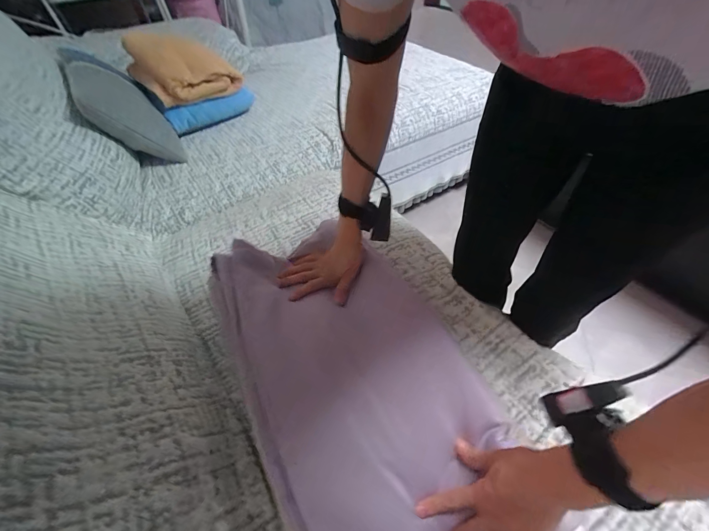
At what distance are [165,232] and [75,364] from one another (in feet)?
1.685

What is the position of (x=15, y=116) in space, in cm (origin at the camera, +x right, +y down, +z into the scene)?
(-65.5, -28.9, 59.6)

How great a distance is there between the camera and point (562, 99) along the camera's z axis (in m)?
0.470

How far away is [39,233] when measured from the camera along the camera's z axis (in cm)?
48.7

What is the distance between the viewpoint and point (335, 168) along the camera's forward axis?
3.123 feet

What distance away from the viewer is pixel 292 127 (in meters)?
1.017

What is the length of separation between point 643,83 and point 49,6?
6.933 ft

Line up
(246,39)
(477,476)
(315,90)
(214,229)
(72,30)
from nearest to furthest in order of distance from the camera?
(477,476), (214,229), (315,90), (72,30), (246,39)

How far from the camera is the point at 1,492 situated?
218mm

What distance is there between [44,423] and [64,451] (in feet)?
0.101

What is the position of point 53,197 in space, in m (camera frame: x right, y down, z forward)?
(-0.588, -0.133, 0.602)

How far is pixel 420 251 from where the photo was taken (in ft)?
2.029

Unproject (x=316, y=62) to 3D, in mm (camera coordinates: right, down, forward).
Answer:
(-171, -903, 1373)

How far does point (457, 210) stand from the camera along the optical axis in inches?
54.77

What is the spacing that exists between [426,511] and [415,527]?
20 millimetres

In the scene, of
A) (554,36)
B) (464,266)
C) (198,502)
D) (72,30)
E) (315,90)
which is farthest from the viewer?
(72,30)

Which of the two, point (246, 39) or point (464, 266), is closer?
point (464, 266)

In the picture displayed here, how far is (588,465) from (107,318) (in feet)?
1.850

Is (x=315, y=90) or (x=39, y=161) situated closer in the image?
(x=39, y=161)

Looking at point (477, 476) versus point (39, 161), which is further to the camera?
point (39, 161)

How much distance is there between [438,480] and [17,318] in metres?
0.490

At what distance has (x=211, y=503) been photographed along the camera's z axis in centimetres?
32.2

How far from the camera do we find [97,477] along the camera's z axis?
26.9 centimetres
